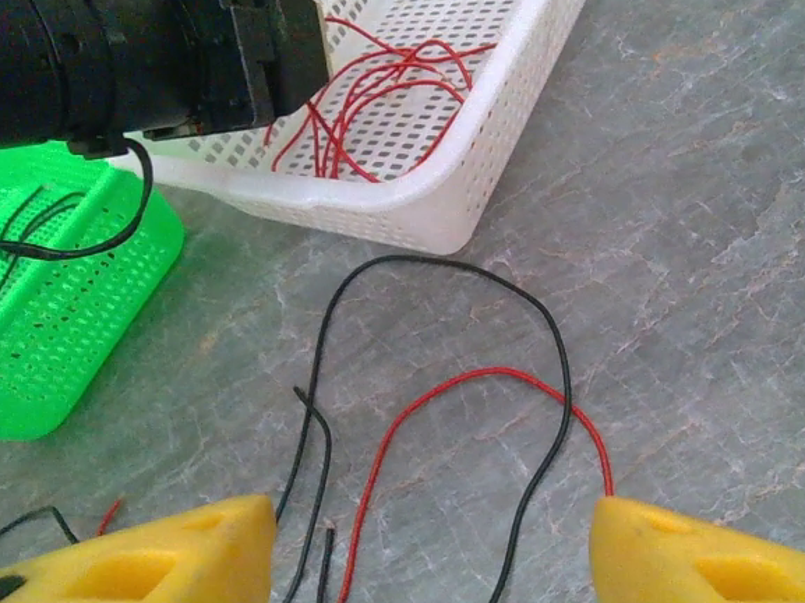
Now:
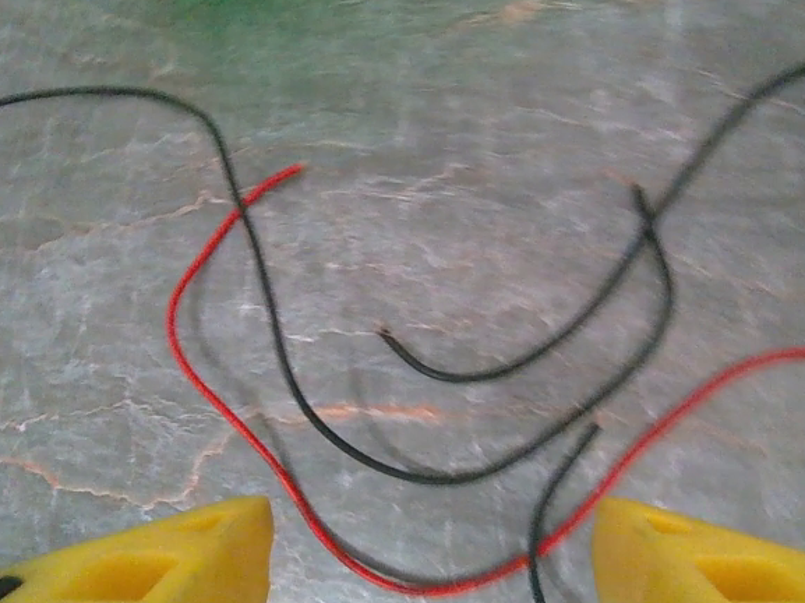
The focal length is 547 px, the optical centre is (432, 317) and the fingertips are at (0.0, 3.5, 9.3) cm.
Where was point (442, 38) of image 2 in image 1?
[175, 382]
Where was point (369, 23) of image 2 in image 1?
[136, 397]
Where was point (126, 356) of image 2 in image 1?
out of view
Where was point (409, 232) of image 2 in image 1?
[193, 493]
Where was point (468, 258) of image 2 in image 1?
[227, 486]
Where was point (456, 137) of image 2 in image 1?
[199, 425]
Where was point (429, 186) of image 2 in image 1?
[194, 461]
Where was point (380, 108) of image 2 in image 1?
[156, 437]
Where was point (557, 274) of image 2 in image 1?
[277, 459]
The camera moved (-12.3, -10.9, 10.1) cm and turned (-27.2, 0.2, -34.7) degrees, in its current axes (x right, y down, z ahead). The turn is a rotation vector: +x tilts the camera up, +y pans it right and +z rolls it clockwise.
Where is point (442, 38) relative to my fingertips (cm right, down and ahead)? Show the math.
Same point in image 1: (175, 382)
Lens distortion: small
Without the rotation = (175, 382) rotated by (27.2, -0.2, 34.7) degrees = (233, -58)
Shift in x = 233 - 442 = -209 px
Pixels from centre = 233 - 432 = -199 px
Depth = (focal length * move right - pixels from centre * move ahead) / shift = (547 * (-12.3) - (-199) * 10.1) / (-209) = (-6728.1 - (-2009.9)) / (-209) = -4718.2 / (-209) = 22.6 cm
Right of the camera = (x - centre x) * depth / focal length = (442 - 432) * 22.6 / 547 = 0.4 cm
Down from the camera = (y - centre y) * depth / focal length = (38 - 317) * 22.6 / 547 = -11.5 cm
From the fingertips = (right, down, depth) - fingertips = (0.4, -11.5, 22.6) - (0.0, 3.5, 9.3) = (0.4, -15.0, 13.3) cm
Between the fingers? no
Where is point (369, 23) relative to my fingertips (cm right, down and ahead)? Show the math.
Same point in image 1: (136, 397)
Lens distortion: small
Without the rotation = (136, 397) rotated by (27.2, -0.2, 34.7) degrees = (187, -69)
Shift in x = 187 - 369 = -182 px
Pixels from centre = 187 - 432 = -245 px
Depth = (focal length * move right - pixels from centre * move ahead) / shift = (547 * (-12.3) - (-245) * 10.1) / (-182) = (-6728.1 - (-2474.5)) / (-182) = -4253.6 / (-182) = 23.4 cm
Right of the camera = (x - centre x) * depth / focal length = (369 - 432) * 23.4 / 547 = -2.7 cm
Down from the camera = (y - centre y) * depth / focal length = (23 - 317) * 23.4 / 547 = -12.6 cm
From the fingertips = (right, down, depth) - fingertips = (-2.7, -12.6, 23.4) - (0.0, 3.5, 9.3) = (-2.7, -16.1, 14.1) cm
Between the fingers? no
